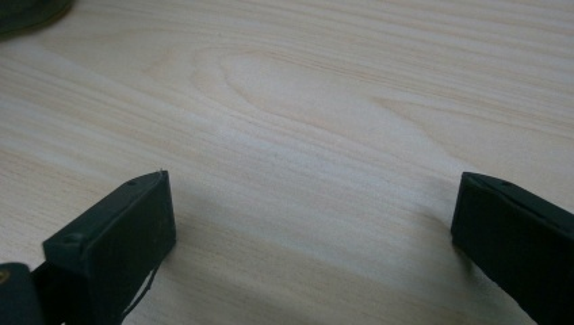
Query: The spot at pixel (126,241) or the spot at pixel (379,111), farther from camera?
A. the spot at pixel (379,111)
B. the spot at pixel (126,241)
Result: A. the spot at pixel (379,111)
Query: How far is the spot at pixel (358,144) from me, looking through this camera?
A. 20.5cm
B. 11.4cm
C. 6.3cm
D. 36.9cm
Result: B. 11.4cm
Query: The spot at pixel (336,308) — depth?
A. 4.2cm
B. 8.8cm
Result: B. 8.8cm
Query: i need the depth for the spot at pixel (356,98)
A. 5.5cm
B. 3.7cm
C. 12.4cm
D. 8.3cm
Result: C. 12.4cm
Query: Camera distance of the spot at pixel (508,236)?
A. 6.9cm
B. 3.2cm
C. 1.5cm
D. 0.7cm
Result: A. 6.9cm
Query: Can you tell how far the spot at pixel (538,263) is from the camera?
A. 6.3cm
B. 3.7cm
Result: A. 6.3cm
